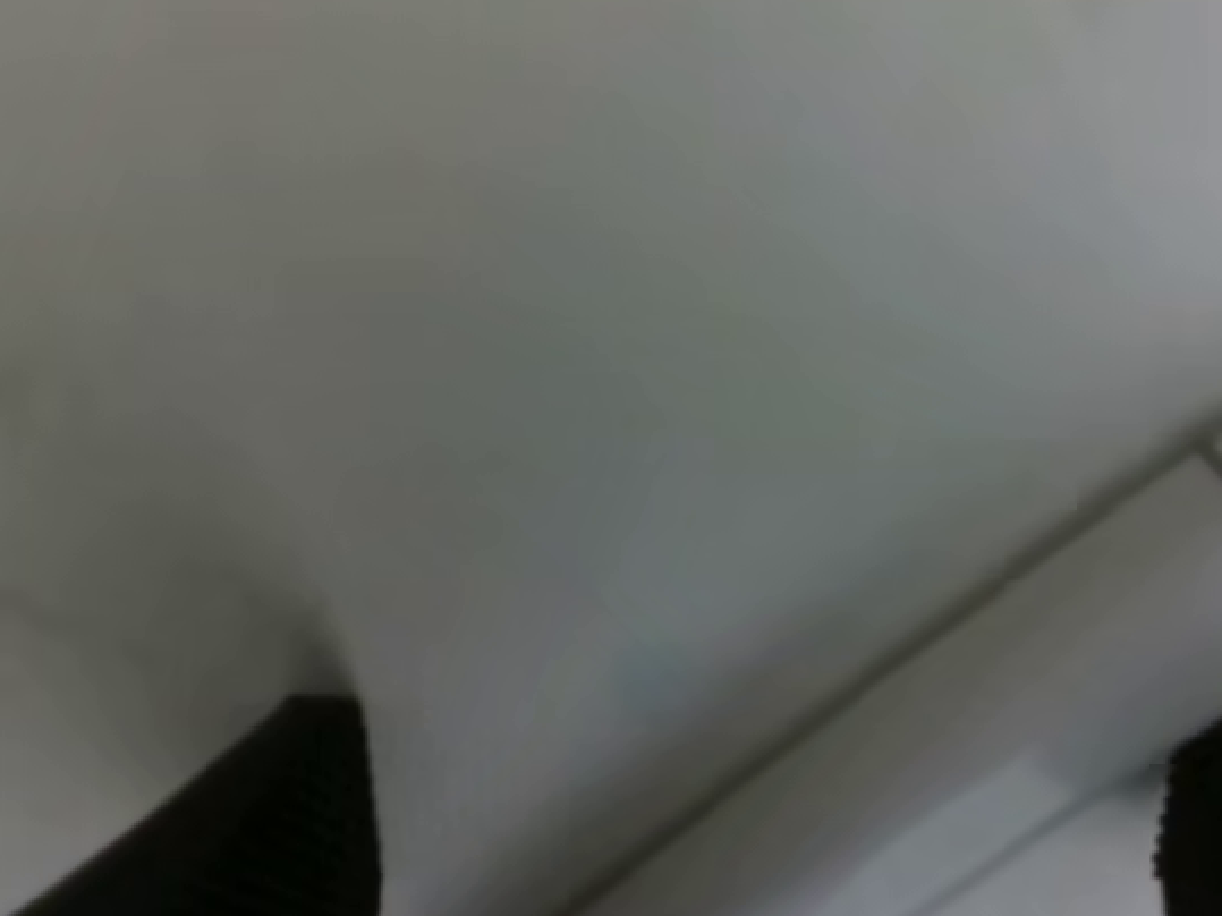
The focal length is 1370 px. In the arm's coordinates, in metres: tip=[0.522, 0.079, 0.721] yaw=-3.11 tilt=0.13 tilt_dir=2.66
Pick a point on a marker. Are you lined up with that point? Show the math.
Marker: pixel (1055, 708)
Where the gripper would land: (760, 727)
Gap right in the image ≈ 0.027 m
Gap up in the image ≈ -0.001 m
Image right, in the arm's axes = (cos(yaw), sin(yaw)) = (cos(-3.11), sin(-3.11)) = (-1.000, -0.032)
Image up, in the arm's axes = (-sin(yaw), cos(yaw)) = (0.032, -1.000)
Move = gap right * image right + gap up * image up = 0.027 * (-1.000, -0.032) + (-0.001) * (0.032, -1.000) = (-0.027, 0.000) m
Goal = tip + move = (0.522, 0.079) + (-0.027, 0.000) = (0.495, 0.079) m
Length of the move = sqrt((-0.027)^2 + 0.000^2) = 0.027 m
Lined up (within 0.02 m)? 0.027 >= 0.02, so no
